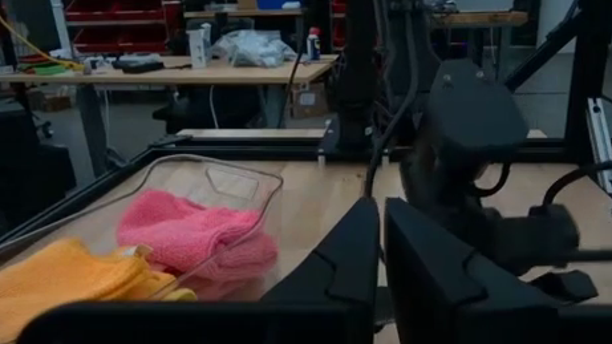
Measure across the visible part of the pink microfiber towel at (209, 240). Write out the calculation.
True size: about 15.4 cm
Endpoints: (121, 222), (276, 254)
Size in pixels = sqrt((276 - 121)^2 + (254 - 222)^2) = 158 px
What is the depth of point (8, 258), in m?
0.477
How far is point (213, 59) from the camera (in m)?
2.355
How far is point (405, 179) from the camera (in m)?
0.350
